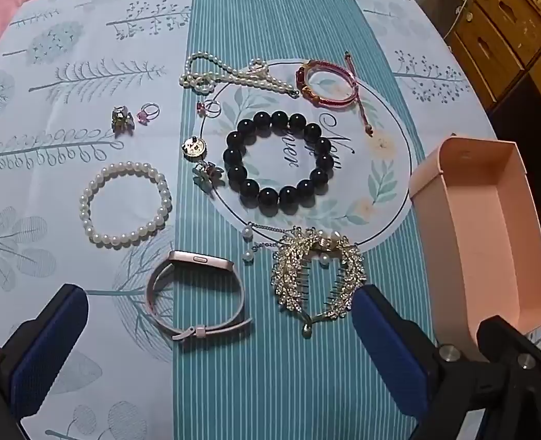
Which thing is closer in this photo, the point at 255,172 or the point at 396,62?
the point at 255,172

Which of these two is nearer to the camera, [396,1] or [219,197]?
[219,197]

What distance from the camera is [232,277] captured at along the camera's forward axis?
0.225 m

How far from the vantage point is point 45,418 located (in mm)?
164

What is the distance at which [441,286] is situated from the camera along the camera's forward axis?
0.738 feet

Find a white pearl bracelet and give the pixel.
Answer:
[126,203]

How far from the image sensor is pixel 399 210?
0.861 feet

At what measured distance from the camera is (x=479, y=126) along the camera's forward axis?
31.8 cm

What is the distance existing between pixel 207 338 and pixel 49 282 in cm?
13.1

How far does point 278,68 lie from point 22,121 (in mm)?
276

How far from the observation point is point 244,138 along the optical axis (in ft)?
0.868

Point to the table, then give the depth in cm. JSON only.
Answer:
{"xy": [22, 72], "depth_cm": 26.3}

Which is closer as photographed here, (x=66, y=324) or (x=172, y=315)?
(x=66, y=324)

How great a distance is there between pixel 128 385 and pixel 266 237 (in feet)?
0.494

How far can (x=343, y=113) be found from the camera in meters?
0.289

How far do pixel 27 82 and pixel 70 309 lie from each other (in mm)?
326

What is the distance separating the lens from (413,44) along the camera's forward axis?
35.2 centimetres

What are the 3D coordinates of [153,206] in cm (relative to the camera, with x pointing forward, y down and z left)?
(23.4, -1.0, 9.0)

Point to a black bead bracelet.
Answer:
(279,159)

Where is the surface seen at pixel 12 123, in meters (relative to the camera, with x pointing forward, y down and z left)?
(0.240, -0.097, 0.268)
